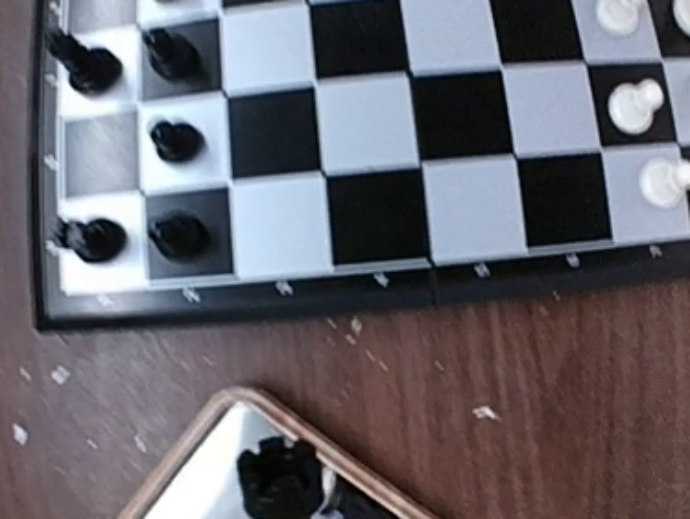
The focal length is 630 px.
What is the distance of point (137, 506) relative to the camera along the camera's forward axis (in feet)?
0.680

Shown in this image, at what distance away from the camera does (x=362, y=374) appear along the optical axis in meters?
0.217

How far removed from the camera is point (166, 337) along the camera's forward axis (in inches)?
8.69

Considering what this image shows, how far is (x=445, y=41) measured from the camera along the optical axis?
0.206 metres

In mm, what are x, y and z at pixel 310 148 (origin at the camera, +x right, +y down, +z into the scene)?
(-11, -37, 206)

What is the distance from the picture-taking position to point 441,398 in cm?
21.6

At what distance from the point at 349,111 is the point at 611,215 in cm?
9.6

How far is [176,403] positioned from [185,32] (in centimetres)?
13.5

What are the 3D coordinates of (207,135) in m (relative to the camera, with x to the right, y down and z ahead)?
(-0.047, -0.042, 0.207)

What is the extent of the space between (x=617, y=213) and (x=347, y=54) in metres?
0.107

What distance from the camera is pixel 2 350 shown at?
22.3 cm

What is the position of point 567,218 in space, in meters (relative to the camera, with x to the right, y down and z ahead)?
(0.075, -0.013, 0.201)

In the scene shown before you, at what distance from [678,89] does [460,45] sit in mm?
83

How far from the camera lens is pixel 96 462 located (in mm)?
219

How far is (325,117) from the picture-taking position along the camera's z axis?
0.206m

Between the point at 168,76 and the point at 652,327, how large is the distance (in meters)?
0.197

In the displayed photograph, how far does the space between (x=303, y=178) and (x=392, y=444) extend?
97 mm

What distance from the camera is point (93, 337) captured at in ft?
0.728
